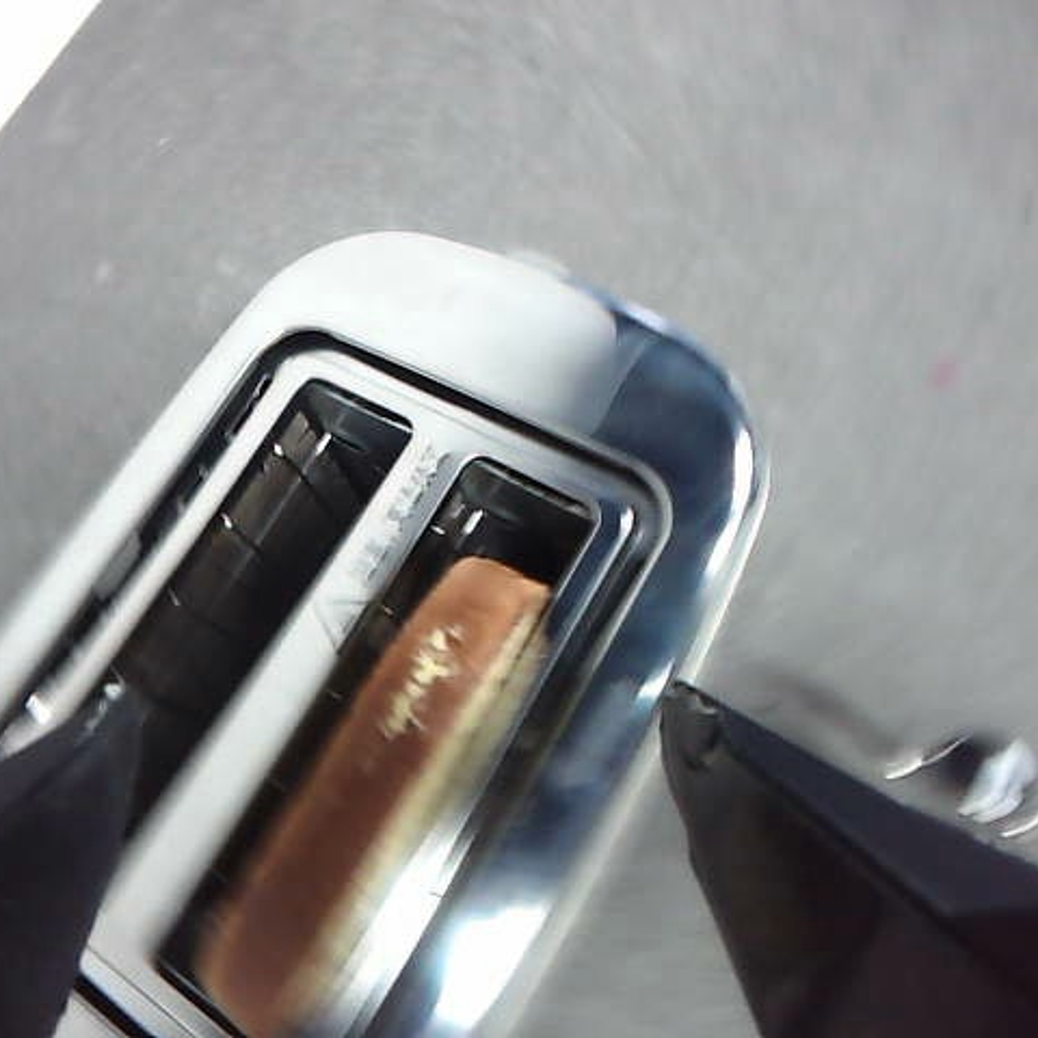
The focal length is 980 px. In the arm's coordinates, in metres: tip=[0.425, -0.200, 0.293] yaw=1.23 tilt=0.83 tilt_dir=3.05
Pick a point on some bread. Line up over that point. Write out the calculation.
Bread: pixel (396, 777)
Going straight down, the gripper lands at: (513, 816)
Error right in the image ~ -0.014 m
Error up in the image ~ 0.001 m
Image right, in the arm's axes = (cos(yaw), sin(yaw)) = (cos(1.23), sin(1.23)) = (0.334, 0.942)
Image up, in the arm's axes = (-sin(yaw), cos(yaw)) = (-0.942, 0.334)
Move = error right * image right + error up * image up = -0.014 * (0.334, 0.942) + 0.001 * (-0.942, 0.334) = (-0.006, -0.013) m
New position = tip + move = (0.425, -0.200) + (-0.006, -0.013) = (0.419, -0.213) m
Length of the move = sqrt((-0.006)**2 + (-0.013)**2) = 0.014 m
Lined up to begin with (within 0.02 m)? 0.014 < 0.02, so yes
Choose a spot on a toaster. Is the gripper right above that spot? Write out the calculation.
Toaster: pixel (453, 325)
Going straight down, the gripper lands at: (513, 816)
Error right in the image ~ -0.009 m
Error up in the image ~ 0.130 m
Image right, in the arm's axes = (cos(yaw), sin(yaw)) = (cos(1.23), sin(1.23)) = (0.334, 0.942)
Image up, in the arm's axes = (-sin(yaw), cos(yaw)) = (-0.942, 0.334)
Move = error right * image right + error up * image up = -0.009 * (0.334, 0.942) + 0.130 * (-0.942, 0.334) = (-0.125, 0.035) m
New position = tip + move = (0.425, -0.200) + (-0.125, 0.035) = (0.300, -0.165) m
Length of the move = sqrt((-0.125)**2 + 0.035**2) = 0.130 m
Lined up (within 0.02 m)? 0.130 >= 0.02, so no
